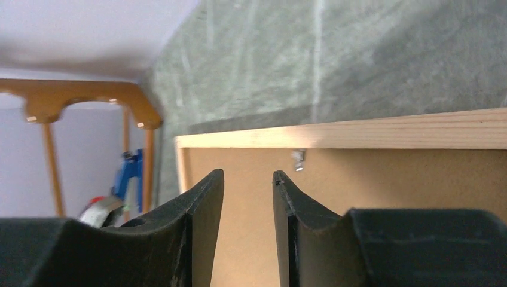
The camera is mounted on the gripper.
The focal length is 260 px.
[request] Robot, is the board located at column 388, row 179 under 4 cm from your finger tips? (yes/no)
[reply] No
